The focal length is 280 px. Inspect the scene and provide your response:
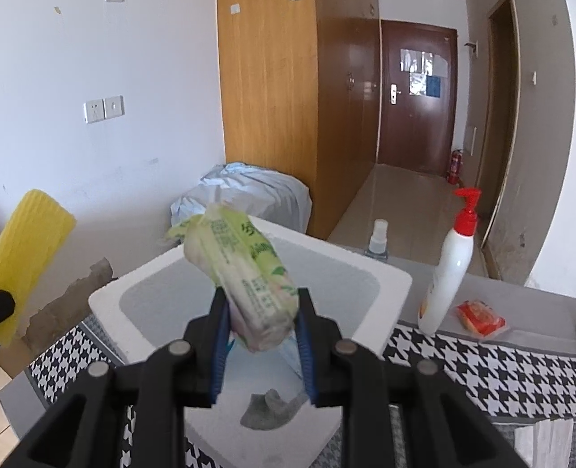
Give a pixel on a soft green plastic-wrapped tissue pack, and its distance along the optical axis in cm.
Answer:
(248,278), 11.0 cm

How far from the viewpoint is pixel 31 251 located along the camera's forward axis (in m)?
0.118

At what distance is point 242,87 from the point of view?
1347 millimetres

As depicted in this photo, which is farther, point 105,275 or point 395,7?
point 395,7

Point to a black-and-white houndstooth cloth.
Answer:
[485, 373]

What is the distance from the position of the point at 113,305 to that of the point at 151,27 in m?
1.292

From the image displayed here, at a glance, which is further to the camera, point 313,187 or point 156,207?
point 313,187

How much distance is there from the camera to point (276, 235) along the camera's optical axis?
0.248 m

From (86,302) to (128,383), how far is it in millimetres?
1211

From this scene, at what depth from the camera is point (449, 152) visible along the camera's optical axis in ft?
10.171

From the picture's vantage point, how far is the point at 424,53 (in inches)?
103.28

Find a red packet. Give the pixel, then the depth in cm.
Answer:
[480,316], 31.9 cm

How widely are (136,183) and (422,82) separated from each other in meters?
3.445

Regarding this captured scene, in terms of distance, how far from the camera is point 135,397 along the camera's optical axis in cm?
6.1

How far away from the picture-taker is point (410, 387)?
0.217 feet

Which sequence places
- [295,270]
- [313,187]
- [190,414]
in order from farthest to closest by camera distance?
[313,187], [295,270], [190,414]

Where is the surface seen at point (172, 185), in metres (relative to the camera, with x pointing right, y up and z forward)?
(-0.581, 0.244, 1.283)

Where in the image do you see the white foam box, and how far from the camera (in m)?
[390, 283], 0.188 m

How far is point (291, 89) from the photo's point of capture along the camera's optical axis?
4.098 ft

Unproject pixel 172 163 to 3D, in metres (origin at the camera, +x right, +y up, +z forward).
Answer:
(-0.568, 0.351, 1.250)

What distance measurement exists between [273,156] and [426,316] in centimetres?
131.0

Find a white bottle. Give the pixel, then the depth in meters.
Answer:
[446, 278], 0.286 meters
